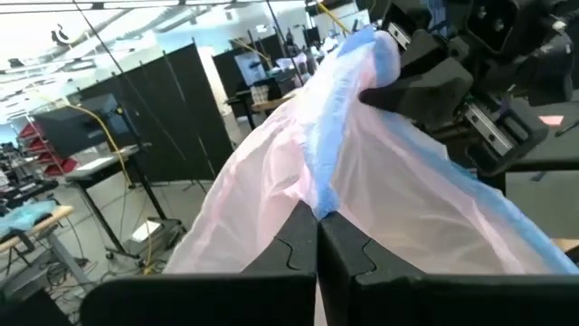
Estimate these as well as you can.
Give the depth of pixel (66,139) relative to the camera. Give it in feet. Tell me briefly. Close to 8 ft.
Does pixel (29,222) or pixel (264,83) sit farther from the camera? Tell me briefly. That would be pixel (264,83).
Along the viewing direction, how far away is pixel (123,210) (feet)? Tell me briefly. It's 10 ft away.
In this image, which is closer: pixel (180,69) or pixel (524,202)? Tell me briefly. Looks like pixel (524,202).
What's the spatial distance between pixel (29,222) and pixel (180,69) (feet)? Tell me briefly. About 7 ft, straight-line.
